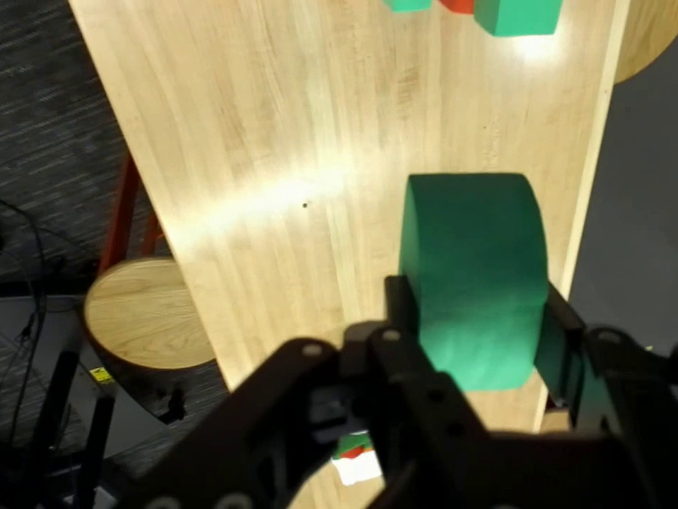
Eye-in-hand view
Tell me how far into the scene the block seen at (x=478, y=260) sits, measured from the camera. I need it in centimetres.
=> 14.1 cm
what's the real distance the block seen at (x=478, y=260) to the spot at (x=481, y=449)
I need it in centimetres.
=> 7.0 cm
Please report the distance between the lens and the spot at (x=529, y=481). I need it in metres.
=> 0.074 m
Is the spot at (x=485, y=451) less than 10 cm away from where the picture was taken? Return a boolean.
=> True
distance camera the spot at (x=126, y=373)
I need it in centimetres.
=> 207.9 cm
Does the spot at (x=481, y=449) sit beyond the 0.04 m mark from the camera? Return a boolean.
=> True
